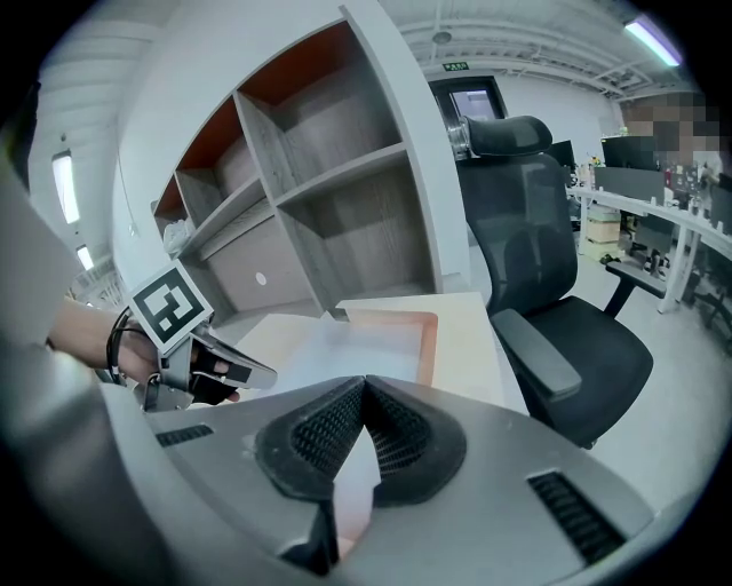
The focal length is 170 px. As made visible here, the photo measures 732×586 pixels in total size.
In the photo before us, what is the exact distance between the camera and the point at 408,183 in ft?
1.074

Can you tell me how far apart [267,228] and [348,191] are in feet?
0.899

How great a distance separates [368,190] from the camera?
35.5 centimetres

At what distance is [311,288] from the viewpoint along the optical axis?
0.363 m

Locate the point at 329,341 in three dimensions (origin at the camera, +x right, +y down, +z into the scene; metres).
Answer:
(-0.065, 0.095, 0.321)

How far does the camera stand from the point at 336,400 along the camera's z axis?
0.078 meters

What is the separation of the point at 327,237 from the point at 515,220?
1.985ft

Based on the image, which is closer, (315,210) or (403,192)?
(403,192)

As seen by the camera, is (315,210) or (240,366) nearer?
(240,366)

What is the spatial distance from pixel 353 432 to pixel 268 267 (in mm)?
572

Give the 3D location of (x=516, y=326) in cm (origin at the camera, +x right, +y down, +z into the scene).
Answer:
(33.5, 7.5, 30.3)

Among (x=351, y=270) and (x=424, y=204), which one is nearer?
(x=424, y=204)

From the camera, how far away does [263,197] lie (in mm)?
391

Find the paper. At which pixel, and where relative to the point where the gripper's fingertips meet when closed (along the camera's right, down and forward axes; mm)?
(332, 349), offset (-50, 51, 195)

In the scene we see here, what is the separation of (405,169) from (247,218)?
457 millimetres

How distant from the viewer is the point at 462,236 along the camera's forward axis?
35.6cm

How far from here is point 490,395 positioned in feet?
0.335

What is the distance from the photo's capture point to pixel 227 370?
0.149 metres
